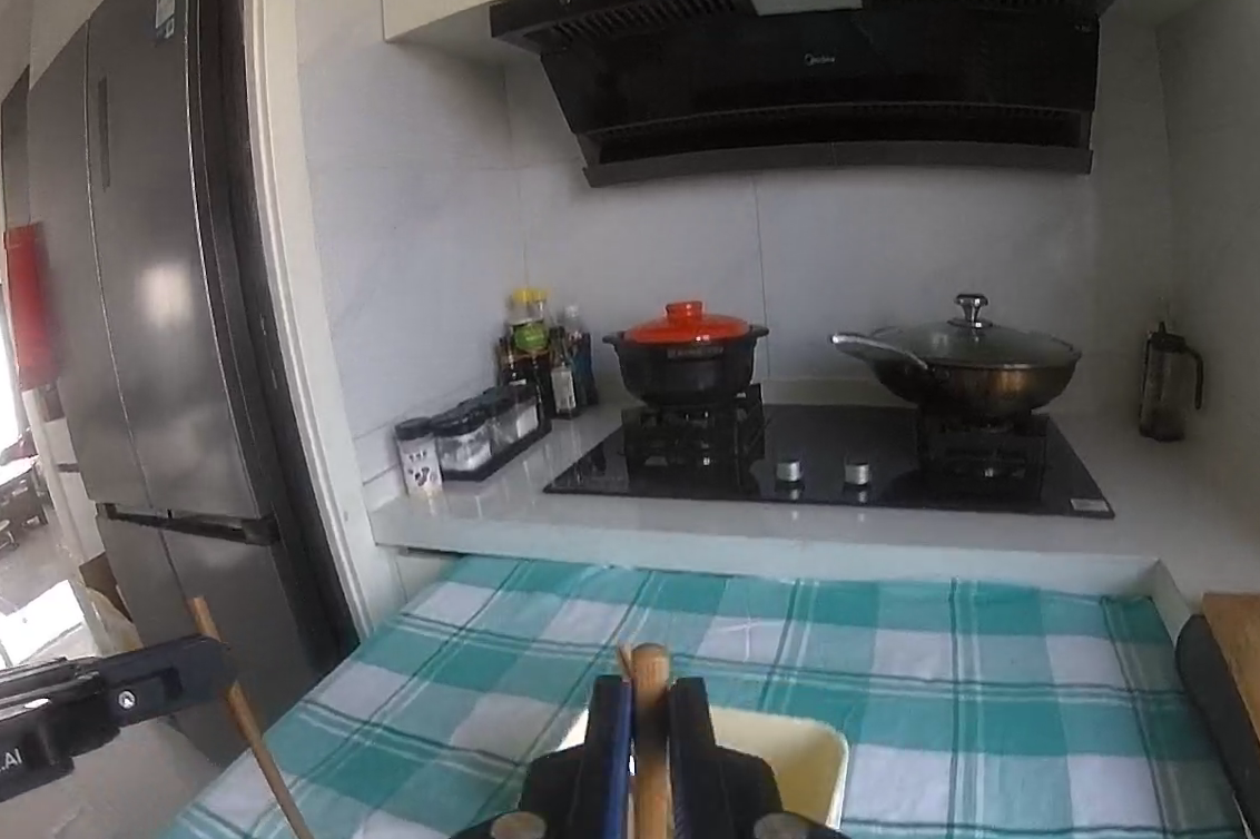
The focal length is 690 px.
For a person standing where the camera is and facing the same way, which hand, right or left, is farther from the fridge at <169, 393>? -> Right.
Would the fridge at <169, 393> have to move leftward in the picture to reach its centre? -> No.
